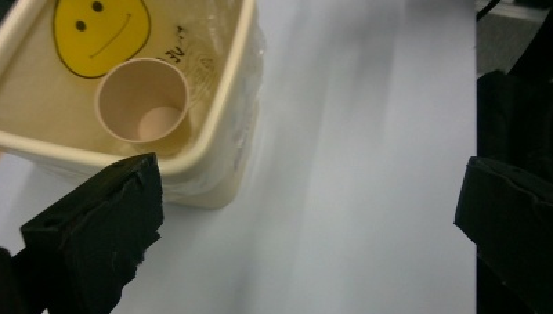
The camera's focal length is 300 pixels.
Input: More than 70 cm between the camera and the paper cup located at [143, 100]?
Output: no
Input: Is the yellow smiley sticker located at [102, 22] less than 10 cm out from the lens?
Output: no
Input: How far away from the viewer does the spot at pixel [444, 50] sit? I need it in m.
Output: 0.36 m
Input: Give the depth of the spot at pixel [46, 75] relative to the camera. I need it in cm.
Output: 23 cm
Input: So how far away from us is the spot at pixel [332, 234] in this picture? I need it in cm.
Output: 29 cm
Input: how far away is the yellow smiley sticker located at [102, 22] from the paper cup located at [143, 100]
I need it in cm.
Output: 7 cm
